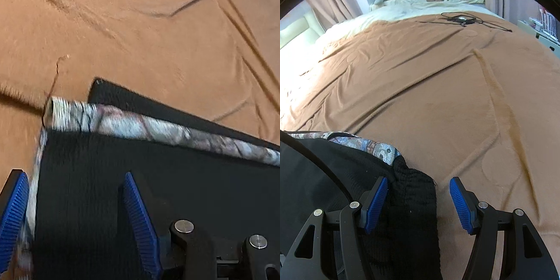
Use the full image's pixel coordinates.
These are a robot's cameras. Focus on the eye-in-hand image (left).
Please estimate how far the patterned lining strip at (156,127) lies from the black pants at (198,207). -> 2.1in
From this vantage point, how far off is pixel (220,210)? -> 6.2in
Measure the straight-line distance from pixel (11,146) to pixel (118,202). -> 2.2in
